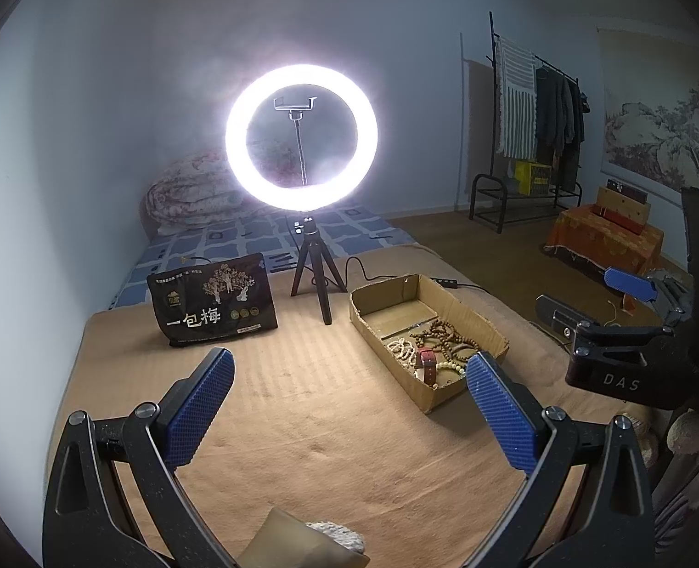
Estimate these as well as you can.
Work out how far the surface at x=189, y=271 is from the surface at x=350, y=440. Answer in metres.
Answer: Approximately 0.384 m
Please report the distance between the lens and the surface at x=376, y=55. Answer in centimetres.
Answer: Approximately 139.3 cm
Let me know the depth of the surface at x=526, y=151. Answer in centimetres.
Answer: Approximately 171.8 cm
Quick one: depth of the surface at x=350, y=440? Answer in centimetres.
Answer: Approximately 33.0 cm
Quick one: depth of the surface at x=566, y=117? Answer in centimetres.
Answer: Approximately 145.9 cm
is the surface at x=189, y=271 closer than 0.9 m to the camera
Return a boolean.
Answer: True
